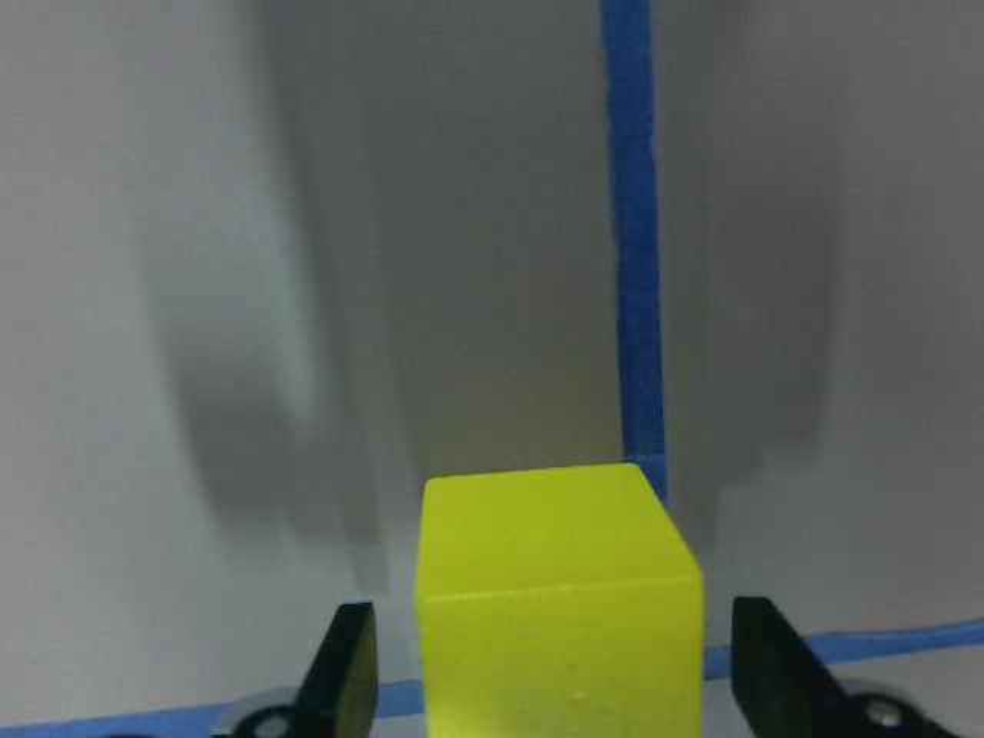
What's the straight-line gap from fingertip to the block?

43 millimeters.

